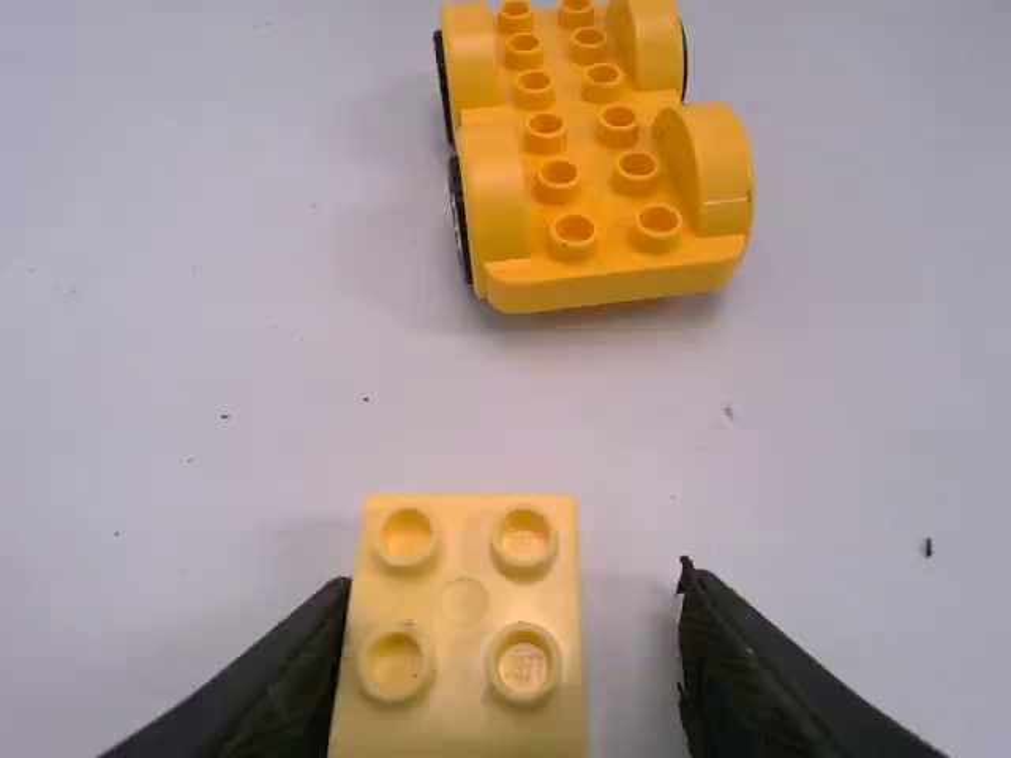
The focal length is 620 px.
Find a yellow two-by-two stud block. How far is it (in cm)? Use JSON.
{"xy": [465, 624], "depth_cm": 8.0}
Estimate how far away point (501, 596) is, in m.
0.08
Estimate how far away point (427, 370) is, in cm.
12.6
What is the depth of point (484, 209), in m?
0.12
